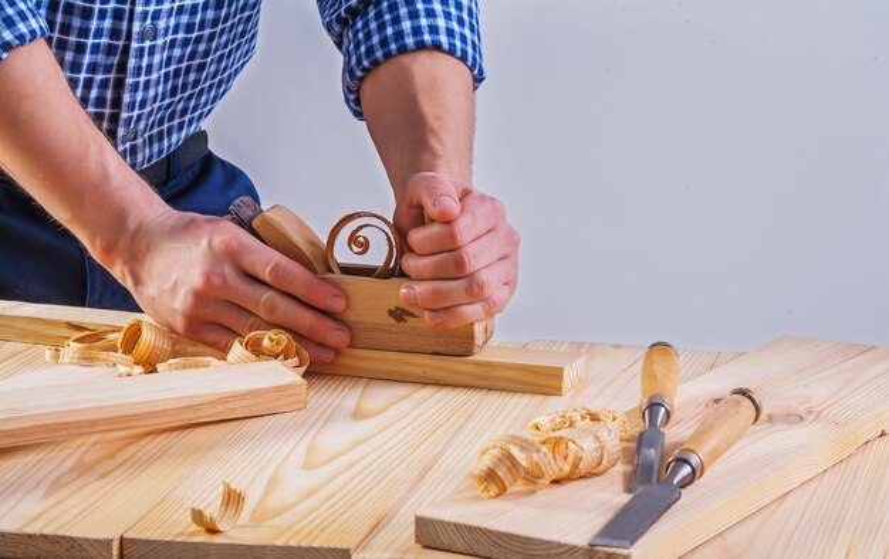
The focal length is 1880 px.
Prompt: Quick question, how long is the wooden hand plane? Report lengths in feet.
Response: 0.8 feet

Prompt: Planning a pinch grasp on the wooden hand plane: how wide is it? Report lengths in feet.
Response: 0.2 feet

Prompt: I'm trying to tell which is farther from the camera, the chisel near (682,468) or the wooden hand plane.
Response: the wooden hand plane

